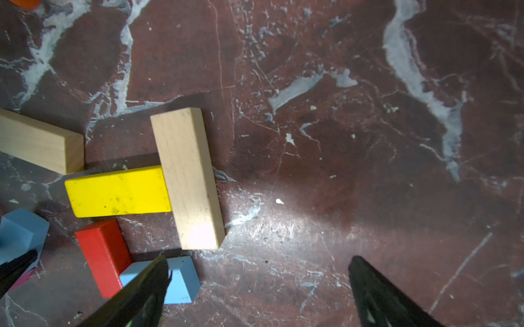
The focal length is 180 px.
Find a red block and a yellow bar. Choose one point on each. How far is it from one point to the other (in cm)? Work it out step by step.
Red block: at (101, 240), depth ≈ 14.8 cm
Yellow bar: at (131, 191), depth ≈ 13.2 cm
Difference across the image ≈ 5.3 cm
Depth difference = 14.8 − 13.2 = 1.6 cm
Straight-line distance = √(difference across the image² + depth difference²) = √(5.3² + 1.6²) = 5.5 cm
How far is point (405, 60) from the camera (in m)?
0.10
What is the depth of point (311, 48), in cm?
10.4
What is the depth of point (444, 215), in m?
0.11
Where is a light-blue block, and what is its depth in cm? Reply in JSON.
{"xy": [184, 285], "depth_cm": 13.9}
